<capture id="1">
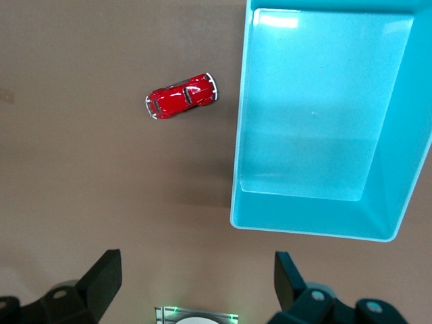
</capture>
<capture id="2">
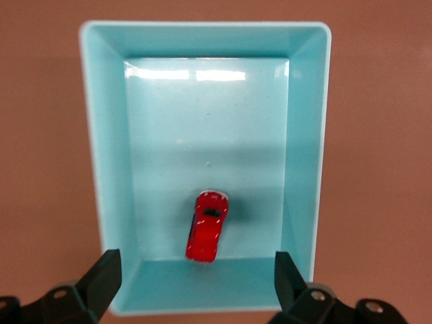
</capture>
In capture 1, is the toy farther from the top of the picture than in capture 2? No.
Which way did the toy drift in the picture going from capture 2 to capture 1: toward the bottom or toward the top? Toward the top.
